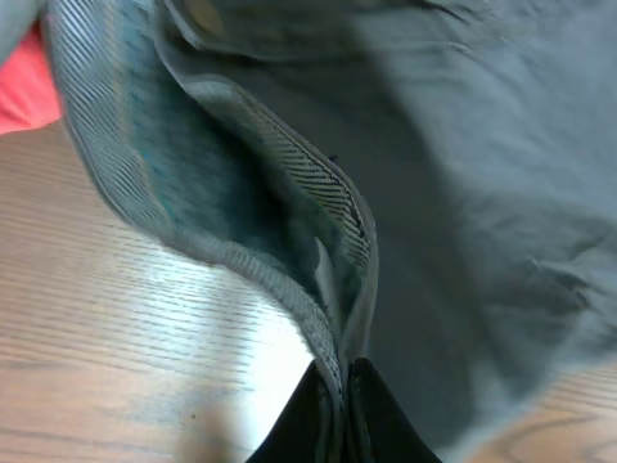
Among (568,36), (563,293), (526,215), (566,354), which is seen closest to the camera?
(568,36)

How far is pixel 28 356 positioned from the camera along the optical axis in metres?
0.295

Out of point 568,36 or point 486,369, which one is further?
point 486,369

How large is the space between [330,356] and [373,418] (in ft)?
0.082

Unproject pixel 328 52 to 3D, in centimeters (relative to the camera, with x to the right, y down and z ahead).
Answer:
(1.2, -10.2, 23.7)

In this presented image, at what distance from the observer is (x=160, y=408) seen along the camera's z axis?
1.050 feet

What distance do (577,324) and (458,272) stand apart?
121 millimetres

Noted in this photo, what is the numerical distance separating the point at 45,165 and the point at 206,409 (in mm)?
202

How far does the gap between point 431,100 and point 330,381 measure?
0.698 feet

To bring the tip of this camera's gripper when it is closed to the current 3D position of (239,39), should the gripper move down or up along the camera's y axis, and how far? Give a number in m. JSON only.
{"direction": "up", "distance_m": 0.138}

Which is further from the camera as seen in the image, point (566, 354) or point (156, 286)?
point (566, 354)

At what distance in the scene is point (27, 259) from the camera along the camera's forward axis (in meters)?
0.269

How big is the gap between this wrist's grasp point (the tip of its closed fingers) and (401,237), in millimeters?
198

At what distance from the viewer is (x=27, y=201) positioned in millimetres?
256

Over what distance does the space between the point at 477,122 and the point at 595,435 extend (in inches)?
13.19

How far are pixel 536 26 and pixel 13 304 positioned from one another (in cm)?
36.6

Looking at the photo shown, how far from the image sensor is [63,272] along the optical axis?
0.274 m

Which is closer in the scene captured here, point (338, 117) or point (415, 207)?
point (338, 117)

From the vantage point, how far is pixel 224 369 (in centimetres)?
31.1

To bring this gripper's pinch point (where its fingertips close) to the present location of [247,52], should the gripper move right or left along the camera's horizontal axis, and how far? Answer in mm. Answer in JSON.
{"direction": "left", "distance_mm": 40}

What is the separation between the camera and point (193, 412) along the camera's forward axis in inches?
12.75

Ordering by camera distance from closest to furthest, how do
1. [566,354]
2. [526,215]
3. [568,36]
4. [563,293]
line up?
[568,36]
[526,215]
[563,293]
[566,354]

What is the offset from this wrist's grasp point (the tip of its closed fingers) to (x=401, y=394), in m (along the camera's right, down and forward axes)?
(0.069, 0.097, 0.236)

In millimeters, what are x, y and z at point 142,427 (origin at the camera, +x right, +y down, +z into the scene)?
(-126, 149, 325)

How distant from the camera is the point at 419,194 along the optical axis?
27.3 cm

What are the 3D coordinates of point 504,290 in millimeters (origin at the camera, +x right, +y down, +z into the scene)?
(148, 44, 304)

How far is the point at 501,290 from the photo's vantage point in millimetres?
304
